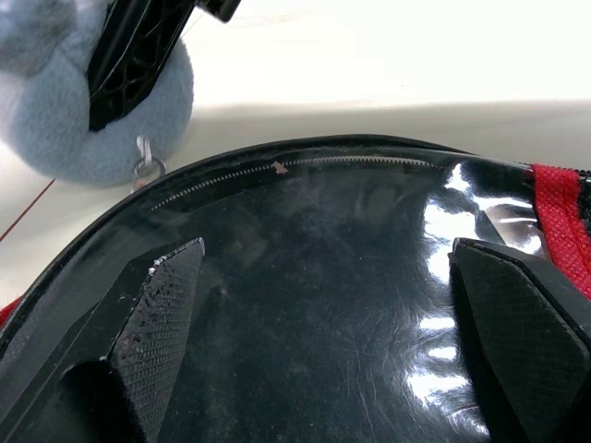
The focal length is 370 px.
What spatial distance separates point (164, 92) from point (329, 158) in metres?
0.08

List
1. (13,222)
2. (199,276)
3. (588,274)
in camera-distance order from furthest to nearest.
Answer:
(13,222) → (199,276) → (588,274)

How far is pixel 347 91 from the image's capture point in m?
0.19

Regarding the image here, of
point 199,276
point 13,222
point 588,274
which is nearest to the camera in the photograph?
point 588,274

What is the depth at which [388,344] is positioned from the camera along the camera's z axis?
0.306 feet

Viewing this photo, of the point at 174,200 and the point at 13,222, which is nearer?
the point at 174,200

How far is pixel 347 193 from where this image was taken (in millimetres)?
126

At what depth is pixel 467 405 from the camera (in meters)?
0.08

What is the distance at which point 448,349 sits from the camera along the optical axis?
9.0 centimetres

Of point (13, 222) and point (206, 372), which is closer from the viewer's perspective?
point (206, 372)

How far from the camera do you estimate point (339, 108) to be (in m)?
0.18

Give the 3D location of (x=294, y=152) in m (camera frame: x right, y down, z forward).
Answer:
(0.000, -0.026, 0.133)

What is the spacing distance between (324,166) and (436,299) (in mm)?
60

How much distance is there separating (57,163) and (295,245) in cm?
10.3

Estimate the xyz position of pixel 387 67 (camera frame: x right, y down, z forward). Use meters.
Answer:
(0.052, -0.089, 0.205)

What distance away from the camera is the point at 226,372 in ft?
0.31

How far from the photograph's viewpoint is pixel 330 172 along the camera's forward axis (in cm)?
13.1

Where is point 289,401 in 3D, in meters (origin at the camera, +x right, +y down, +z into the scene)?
(-0.001, 0.043, 0.088)

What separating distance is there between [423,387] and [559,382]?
0.101 ft

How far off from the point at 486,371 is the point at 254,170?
95 millimetres

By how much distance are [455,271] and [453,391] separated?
0.03 metres

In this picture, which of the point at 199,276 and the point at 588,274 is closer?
the point at 588,274

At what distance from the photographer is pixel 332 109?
0.597 ft
